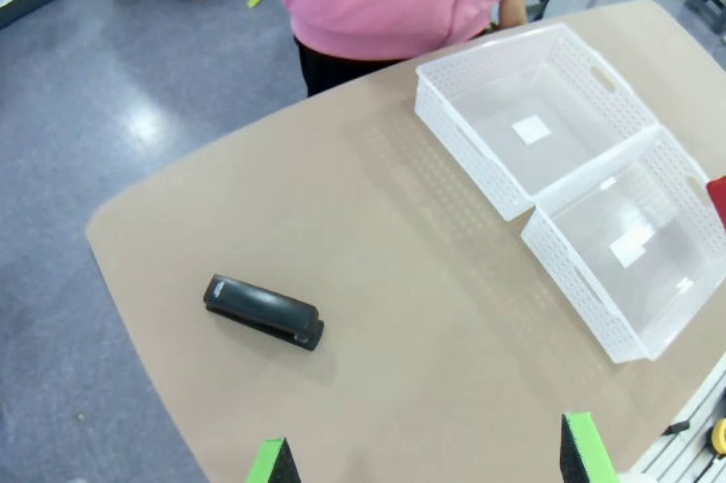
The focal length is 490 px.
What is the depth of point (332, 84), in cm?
85.3
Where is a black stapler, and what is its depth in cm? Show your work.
Location: (288, 319)
Edge pixels: (208, 287), (322, 332)
Apparent size = sqrt((322 - 208)^2 + (332 - 287)^2) = 123 px
Actual size ≈ 11.9 cm
Depth = focal length * actual size / apparent size = 490 * 11.9 / 123 = 47.4 cm
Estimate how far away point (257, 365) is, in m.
0.469
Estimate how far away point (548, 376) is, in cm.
51.5
